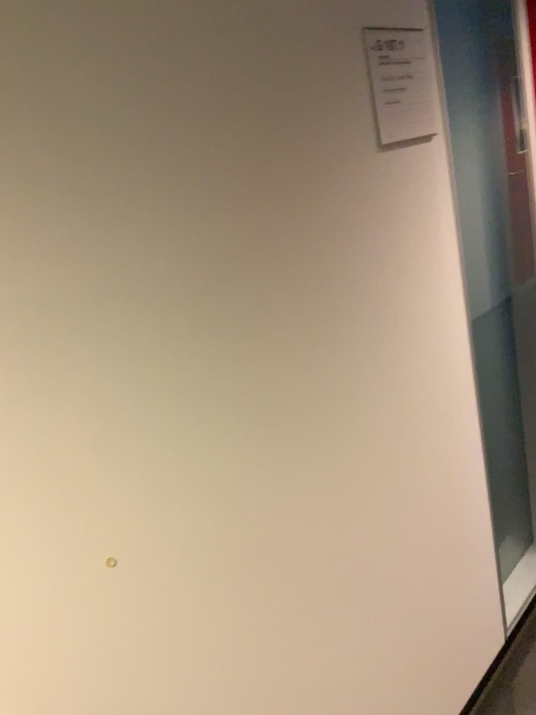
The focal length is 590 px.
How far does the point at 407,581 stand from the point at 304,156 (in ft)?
3.10

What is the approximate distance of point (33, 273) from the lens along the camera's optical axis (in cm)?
69

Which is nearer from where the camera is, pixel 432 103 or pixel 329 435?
pixel 329 435

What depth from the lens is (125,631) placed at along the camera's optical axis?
2.66 feet

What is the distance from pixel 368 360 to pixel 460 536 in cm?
63

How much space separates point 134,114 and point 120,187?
0.10m

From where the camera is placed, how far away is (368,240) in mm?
1165

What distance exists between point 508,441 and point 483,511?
0.39 m

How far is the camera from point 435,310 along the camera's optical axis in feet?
4.48

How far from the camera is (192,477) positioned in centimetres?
88

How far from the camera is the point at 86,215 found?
2.42 feet

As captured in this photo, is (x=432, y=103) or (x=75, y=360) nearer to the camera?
(x=75, y=360)

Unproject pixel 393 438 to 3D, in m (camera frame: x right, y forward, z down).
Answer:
(0.27, 1.26, 0.19)

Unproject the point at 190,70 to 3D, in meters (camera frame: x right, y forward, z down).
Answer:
(-0.11, 0.84, -0.40)

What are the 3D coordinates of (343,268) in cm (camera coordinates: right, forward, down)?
(14, 111, -15)

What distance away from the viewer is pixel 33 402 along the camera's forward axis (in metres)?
0.70

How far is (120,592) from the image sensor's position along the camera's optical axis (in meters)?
0.80

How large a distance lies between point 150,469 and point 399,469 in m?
0.65

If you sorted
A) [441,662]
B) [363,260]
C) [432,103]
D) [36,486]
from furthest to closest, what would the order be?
[441,662] > [432,103] > [363,260] > [36,486]

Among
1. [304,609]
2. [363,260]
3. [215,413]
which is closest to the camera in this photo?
[215,413]

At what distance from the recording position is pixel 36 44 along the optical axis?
2.25ft

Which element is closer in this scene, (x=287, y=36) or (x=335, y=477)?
(x=287, y=36)

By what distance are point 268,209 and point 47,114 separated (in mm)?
374
